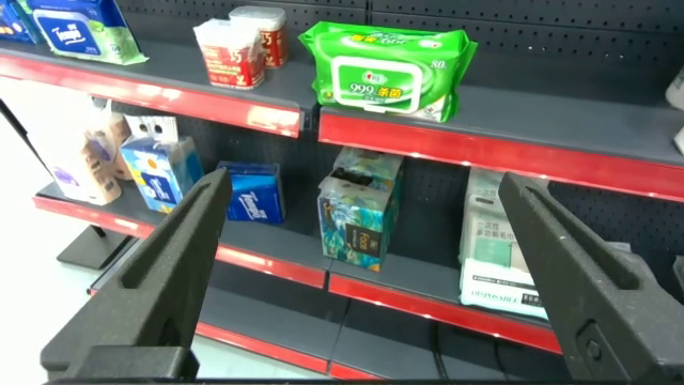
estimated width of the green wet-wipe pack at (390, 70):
4.1 in.
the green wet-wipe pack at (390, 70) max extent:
7.1 in.
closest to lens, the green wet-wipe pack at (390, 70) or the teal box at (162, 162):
The green wet-wipe pack.
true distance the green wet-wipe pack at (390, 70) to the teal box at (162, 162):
20.9 in.
